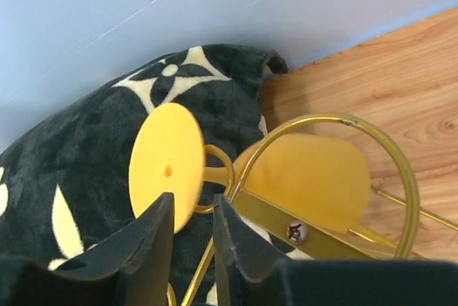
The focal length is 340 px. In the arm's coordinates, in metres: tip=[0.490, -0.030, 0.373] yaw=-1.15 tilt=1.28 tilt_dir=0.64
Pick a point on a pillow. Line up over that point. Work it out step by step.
Pillow: pixel (50, 198)
Where the gripper would land: (368, 251)
Offset right in the image ≈ -0.306 m
Offset up in the image ≈ 0.059 m
Image right, in the arm's axes = (cos(yaw), sin(yaw)) = (cos(-1.15), sin(-1.15)) = (0.408, -0.913)
Image up, in the arm's axes = (-sin(yaw), cos(yaw)) = (0.913, 0.408)
Move = offset right × image right + offset up × image up = -0.306 × (0.408, -0.913) + 0.059 × (0.913, 0.408) = (-0.071, 0.303) m
Goal = tip + move = (0.490, -0.030) + (-0.071, 0.303) = (0.419, 0.273) m
Length of the move = √((-0.071)² + 0.303²) = 0.311 m
Lined up to begin with (within 0.02 m)? 0.311 ≥ 0.02, so no
